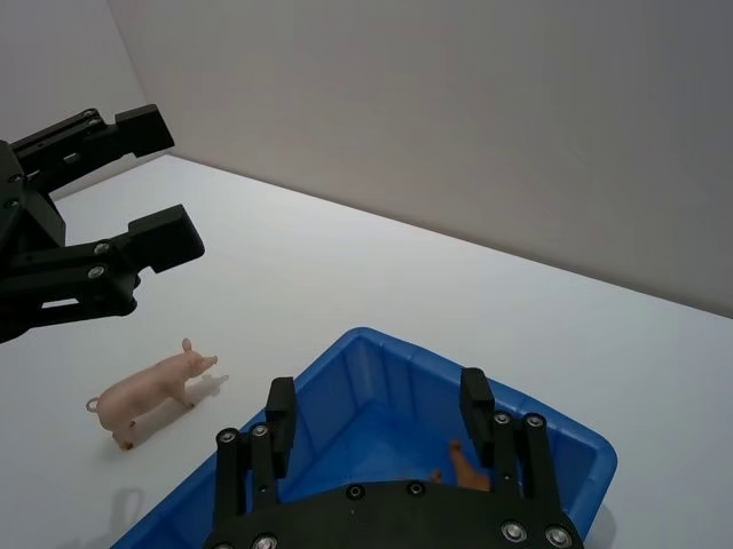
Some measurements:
Which has the larger distance to the camera, point [186, 21] or the pink pig at [152, 396]? Probably point [186, 21].
Figure out whether point [387, 60] or point [678, 447] is nearer the camera. Point [678, 447], by the look of it.
How much distance lies between point [387, 60] and the pink pig at [152, 396], point to point? Give it in inches. ~15.2 in
Estimate the true distance between point [678, 447] and point [485, 167]. Give it in inches. roughly 11.4 in
Which is farther out, point [485, 167] or point [727, 343]? Point [485, 167], it's more distant.
How far away from the viewer does point [214, 254] sit? Give it in inches. Point [214, 254] sits about 22.4 in away.
Estimate the camera's range to point [695, 459]. Give it in inches. Estimated at 11.2 in.
